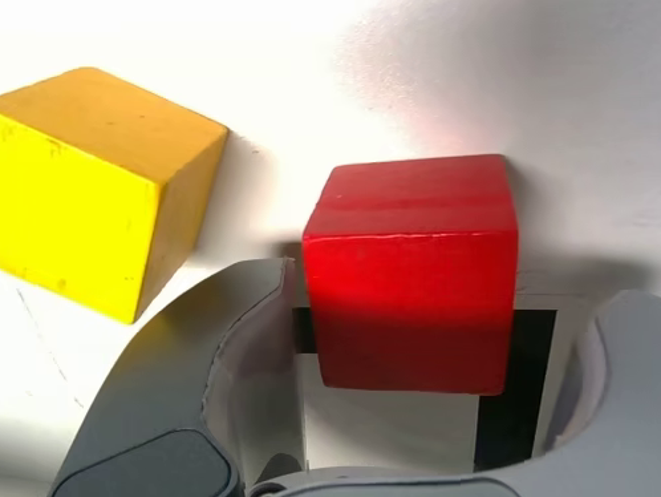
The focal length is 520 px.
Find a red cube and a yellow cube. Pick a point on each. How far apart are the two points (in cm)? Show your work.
Red cube: at (410, 271), depth ≈ 9.9 cm
Yellow cube: at (92, 184), depth ≈ 10.6 cm
Offset across the image ≈ 6.6 cm
Depth offset = 10.6 - 9.9 = 0.7 cm
Total distance = √(offset across the image² + depth offset²) = √(6.6² + 0.7²) = 6.6 cm
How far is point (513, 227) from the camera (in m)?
0.091
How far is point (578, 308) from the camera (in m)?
0.139
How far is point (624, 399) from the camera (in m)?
0.068
